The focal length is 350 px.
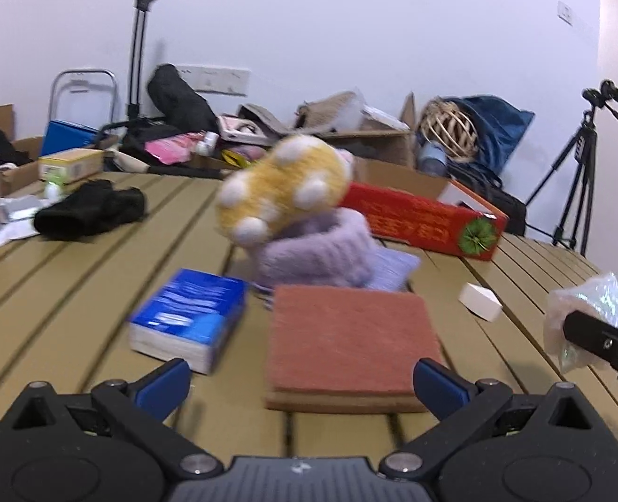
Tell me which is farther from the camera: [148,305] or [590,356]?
[148,305]

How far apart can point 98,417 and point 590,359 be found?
9.04 inches

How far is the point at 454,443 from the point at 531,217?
5.080 feet

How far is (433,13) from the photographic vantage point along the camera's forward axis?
989 mm

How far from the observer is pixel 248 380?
19.9cm

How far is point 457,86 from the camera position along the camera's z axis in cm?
110.0

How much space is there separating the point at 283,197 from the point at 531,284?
390 millimetres

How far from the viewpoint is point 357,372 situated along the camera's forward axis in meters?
0.173

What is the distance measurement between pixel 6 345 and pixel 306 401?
0.208 metres

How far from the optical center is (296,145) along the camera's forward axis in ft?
0.782

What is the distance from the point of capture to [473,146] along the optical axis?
3.286 ft

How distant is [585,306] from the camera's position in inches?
6.02

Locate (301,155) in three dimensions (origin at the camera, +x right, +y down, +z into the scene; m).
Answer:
(-0.005, -0.066, 0.237)

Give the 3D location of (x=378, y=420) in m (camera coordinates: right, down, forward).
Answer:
(0.041, 0.098, 0.185)

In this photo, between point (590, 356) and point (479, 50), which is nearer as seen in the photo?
point (590, 356)

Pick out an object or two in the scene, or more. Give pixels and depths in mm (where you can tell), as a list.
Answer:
- red-topped sponge [348, 336]
- blue tissue pack [193, 315]: 203 mm
- small white wedge [480, 301]: 322 mm
- yellow spotted plush toy [282, 196]: 244 mm
- lilac cloth [392, 266]: 295 mm
- black garment [89, 207]: 326 mm

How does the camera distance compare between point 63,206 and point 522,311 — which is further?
point 522,311

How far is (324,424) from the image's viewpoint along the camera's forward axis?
17.7cm
